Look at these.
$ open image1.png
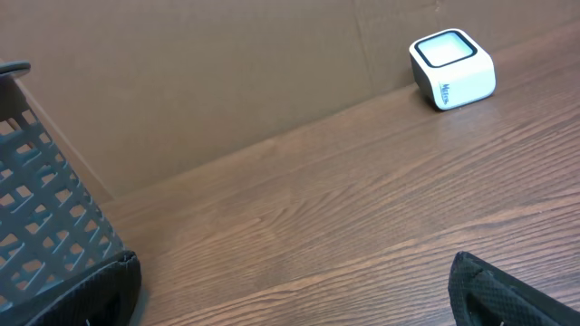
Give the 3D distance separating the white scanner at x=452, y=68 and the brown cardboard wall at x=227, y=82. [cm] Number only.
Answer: 40.3
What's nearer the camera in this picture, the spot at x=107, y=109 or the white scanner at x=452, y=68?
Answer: white scanner at x=452, y=68
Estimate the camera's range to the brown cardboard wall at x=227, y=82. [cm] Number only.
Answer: 59.3
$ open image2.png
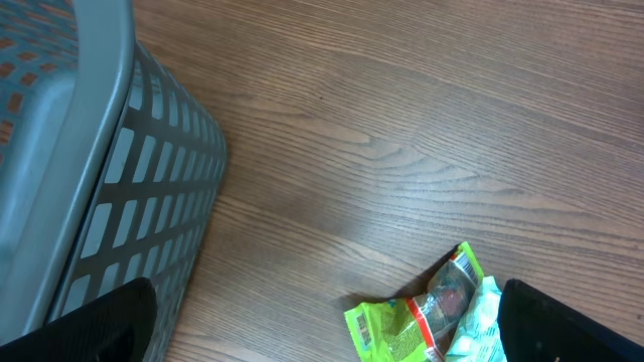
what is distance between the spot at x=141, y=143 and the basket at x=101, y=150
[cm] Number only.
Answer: 6.1
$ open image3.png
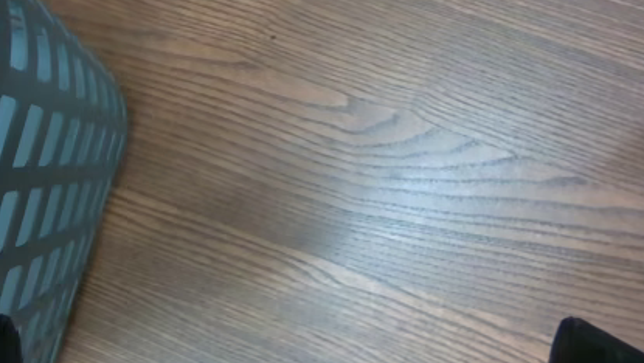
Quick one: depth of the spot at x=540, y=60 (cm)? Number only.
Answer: 39.4
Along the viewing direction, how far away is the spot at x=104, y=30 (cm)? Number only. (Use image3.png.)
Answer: 37.8
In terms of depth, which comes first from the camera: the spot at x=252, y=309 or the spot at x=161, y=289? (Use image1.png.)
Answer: spot at x=252, y=309
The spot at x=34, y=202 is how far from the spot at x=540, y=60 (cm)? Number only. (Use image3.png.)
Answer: 35.8
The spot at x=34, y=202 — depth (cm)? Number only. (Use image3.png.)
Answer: 22.1
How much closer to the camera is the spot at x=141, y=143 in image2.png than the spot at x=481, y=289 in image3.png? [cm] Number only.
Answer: 22.7
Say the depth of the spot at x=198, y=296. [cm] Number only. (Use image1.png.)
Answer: 33.0
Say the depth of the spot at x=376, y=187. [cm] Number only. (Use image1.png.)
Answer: 37.2
